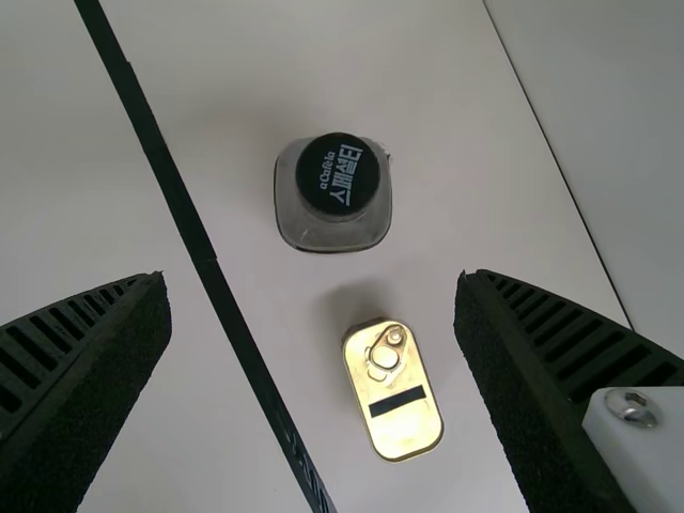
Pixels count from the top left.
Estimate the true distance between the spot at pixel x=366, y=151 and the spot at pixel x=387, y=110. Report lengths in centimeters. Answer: 19 cm
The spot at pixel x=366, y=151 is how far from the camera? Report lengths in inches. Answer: 8 in
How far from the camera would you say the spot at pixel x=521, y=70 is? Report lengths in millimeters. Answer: 363 mm
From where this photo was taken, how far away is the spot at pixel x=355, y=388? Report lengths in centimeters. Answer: 31 cm
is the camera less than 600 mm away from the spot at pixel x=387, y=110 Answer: yes
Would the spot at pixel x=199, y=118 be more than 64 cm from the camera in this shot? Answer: no
